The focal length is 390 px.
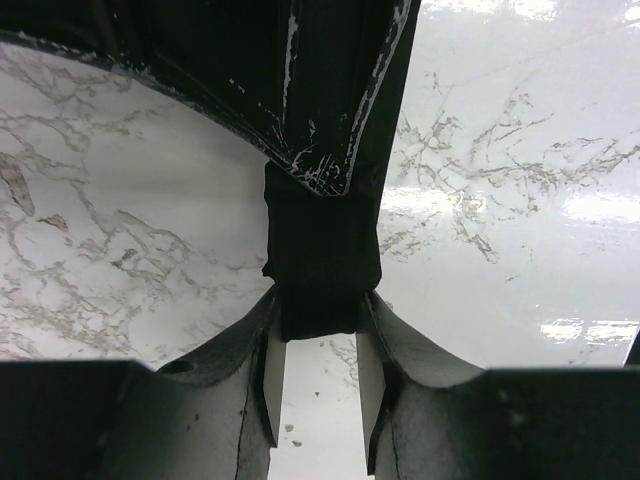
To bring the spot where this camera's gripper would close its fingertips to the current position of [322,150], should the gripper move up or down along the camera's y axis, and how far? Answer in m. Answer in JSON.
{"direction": "up", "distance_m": 0.048}

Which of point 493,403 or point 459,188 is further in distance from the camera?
point 459,188

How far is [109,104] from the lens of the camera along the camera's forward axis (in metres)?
0.149

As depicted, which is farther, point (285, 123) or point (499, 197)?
point (499, 197)

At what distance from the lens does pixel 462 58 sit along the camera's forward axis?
152mm

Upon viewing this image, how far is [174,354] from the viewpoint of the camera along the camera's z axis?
190 mm

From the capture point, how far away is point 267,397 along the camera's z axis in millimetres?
89

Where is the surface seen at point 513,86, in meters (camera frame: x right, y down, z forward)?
(0.076, -0.063, 0.158)

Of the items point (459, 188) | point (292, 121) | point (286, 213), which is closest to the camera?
point (292, 121)

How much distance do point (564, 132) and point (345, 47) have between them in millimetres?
118

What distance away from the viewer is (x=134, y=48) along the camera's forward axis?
0.282 ft

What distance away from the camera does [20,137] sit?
150 millimetres

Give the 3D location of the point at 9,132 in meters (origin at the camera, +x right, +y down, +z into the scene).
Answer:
(-0.122, -0.042, 0.149)

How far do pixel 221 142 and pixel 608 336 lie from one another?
21.9cm

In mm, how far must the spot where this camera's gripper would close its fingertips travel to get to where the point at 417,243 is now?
56

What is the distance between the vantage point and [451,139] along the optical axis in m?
0.163

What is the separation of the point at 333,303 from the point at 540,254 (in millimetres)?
107

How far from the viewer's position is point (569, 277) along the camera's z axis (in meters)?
0.192

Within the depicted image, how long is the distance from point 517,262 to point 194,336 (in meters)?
0.158

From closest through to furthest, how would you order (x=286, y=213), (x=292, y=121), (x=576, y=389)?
(x=576, y=389) → (x=292, y=121) → (x=286, y=213)

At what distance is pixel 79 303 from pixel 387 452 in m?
0.162

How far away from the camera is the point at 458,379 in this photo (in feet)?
0.209

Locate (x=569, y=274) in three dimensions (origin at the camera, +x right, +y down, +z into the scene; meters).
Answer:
(0.120, 0.016, 0.191)

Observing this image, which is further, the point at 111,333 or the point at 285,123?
the point at 111,333

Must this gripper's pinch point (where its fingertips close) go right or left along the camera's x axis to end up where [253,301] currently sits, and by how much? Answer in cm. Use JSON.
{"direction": "left", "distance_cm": 3.2}

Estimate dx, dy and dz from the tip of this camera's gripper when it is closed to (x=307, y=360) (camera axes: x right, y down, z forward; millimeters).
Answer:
(-8, 41, 48)

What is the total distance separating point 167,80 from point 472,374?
9.4cm
